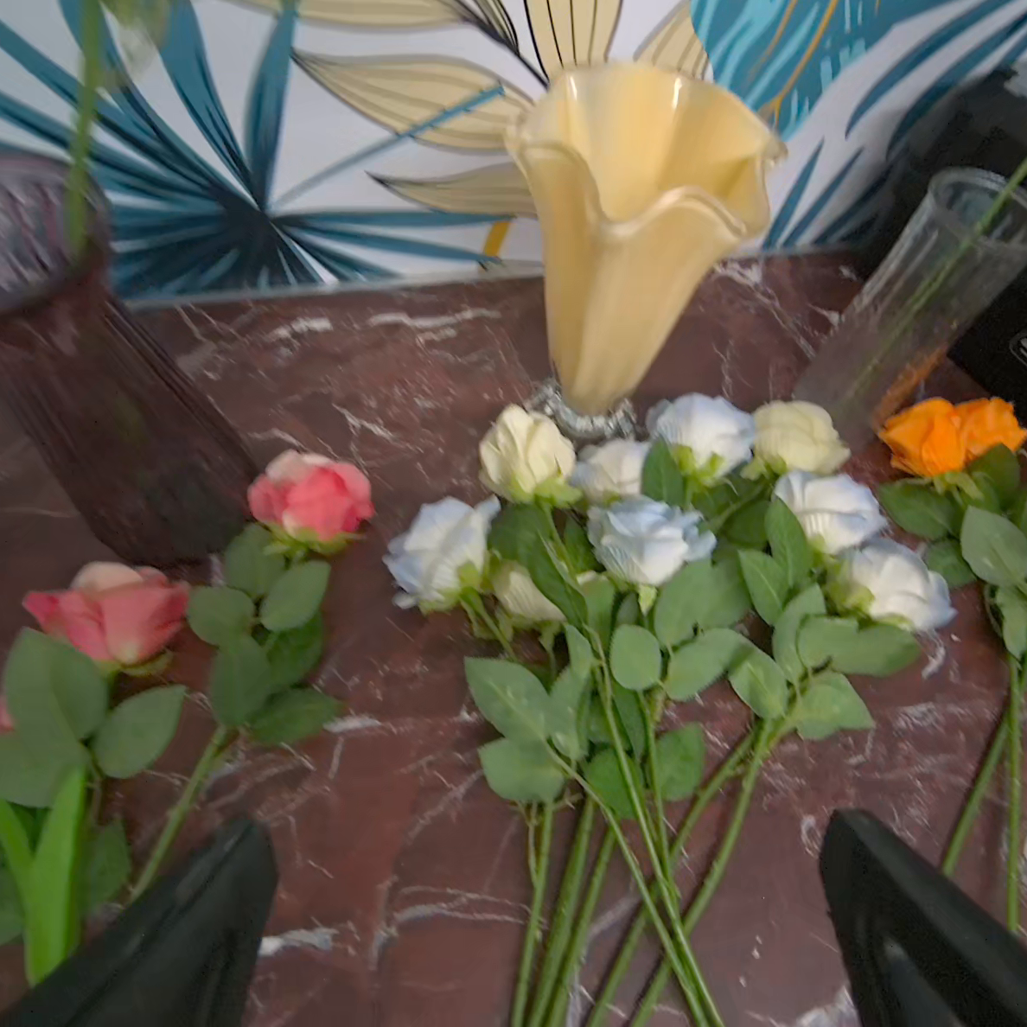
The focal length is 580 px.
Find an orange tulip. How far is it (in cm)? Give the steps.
Pixel: (924, 430)
Endpoints: (914, 405), (932, 476)
Size in the image = √((932 - 914)² + (476 - 405)²) = 73 px
True size ≈ 5.7 cm
Depth = focal length · true size / size in the image = 580 · 5.7 / 73 = 45.3 cm
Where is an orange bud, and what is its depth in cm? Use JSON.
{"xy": [988, 419], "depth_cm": 49.6}
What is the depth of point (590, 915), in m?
0.329
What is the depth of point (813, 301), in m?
0.616
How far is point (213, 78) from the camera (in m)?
0.415
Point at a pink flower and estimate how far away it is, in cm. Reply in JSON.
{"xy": [118, 614], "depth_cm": 33.2}
